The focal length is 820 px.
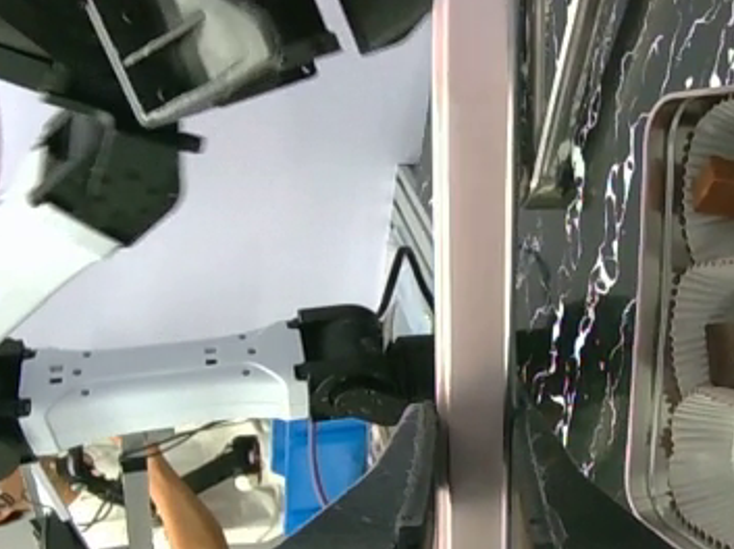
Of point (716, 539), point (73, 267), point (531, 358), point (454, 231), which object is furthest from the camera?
point (531, 358)

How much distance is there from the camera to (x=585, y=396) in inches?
19.67

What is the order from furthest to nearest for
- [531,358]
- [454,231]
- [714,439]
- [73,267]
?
[531,358]
[73,267]
[714,439]
[454,231]

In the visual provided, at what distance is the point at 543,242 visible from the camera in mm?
556

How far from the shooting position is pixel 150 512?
104.8cm

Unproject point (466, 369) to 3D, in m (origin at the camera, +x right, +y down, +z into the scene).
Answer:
(0.017, 0.016, 0.134)

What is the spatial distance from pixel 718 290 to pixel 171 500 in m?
0.87

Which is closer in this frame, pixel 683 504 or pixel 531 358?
pixel 683 504

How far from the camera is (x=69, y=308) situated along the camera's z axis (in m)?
0.95

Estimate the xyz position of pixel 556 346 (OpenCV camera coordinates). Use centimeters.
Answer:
(12.8, 4.9, 54.0)

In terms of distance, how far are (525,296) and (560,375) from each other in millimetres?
78

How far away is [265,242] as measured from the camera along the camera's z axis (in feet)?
3.10

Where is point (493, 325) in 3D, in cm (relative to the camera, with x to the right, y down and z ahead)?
(2.1, 0.8, 13.3)

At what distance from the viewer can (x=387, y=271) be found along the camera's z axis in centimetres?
98.1

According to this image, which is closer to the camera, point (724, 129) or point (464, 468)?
point (464, 468)

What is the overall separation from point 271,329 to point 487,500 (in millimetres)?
507

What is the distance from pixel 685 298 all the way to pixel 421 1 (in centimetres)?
16.3

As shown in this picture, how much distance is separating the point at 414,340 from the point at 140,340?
44.4cm

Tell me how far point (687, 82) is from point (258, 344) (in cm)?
36.5

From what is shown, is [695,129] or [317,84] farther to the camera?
[317,84]

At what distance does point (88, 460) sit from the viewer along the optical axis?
0.99 meters

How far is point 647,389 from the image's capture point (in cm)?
34.3

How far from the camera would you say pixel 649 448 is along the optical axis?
0.34 meters
